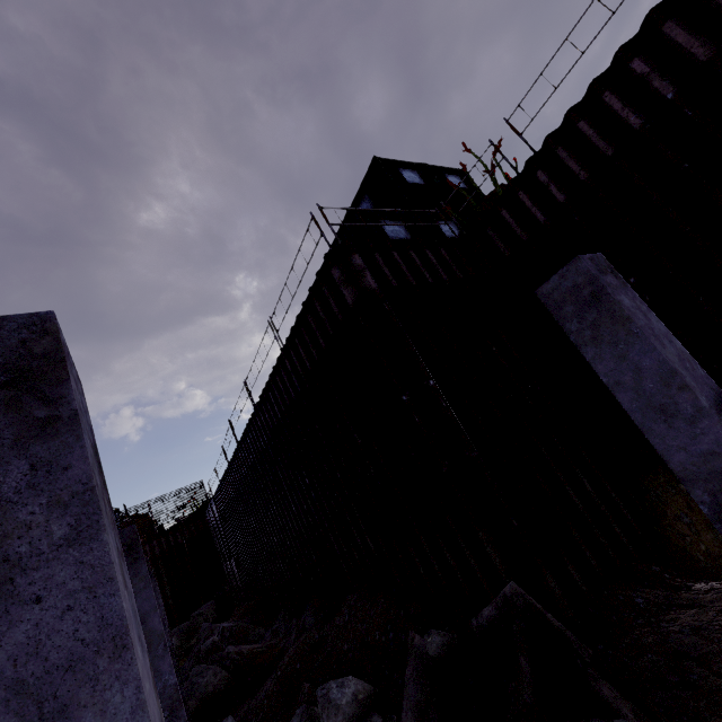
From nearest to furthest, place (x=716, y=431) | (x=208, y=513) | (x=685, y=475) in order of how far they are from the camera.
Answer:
(x=716, y=431) < (x=685, y=475) < (x=208, y=513)

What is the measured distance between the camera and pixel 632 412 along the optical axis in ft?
12.4

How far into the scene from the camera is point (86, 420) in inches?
58.4

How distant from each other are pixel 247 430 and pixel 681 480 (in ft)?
43.5

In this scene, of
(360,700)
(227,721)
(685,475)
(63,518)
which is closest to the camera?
(63,518)

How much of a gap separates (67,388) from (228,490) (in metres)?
20.3

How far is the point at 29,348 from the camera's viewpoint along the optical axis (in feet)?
4.15

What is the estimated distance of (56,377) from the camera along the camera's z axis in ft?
4.11

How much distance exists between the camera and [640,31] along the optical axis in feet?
19.2

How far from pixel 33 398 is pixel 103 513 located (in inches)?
17.6

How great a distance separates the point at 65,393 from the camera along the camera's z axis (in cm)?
124

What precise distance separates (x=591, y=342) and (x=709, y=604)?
385cm

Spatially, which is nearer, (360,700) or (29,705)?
(29,705)

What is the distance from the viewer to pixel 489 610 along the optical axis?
384cm

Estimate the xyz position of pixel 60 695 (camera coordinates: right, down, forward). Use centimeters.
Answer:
(-75, 84, 90)

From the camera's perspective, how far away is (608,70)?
630cm

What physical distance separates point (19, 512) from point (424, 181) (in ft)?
47.0

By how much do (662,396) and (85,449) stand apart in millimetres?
4534

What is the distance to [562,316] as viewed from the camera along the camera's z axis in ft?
13.6

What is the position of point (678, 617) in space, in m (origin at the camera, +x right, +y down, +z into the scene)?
(3.98, 3.22, 4.52)

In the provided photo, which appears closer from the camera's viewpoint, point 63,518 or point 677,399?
point 63,518

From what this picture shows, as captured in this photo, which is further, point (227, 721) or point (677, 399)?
point (227, 721)

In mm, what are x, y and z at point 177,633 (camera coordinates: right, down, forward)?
(-8998, 13372, 17719)
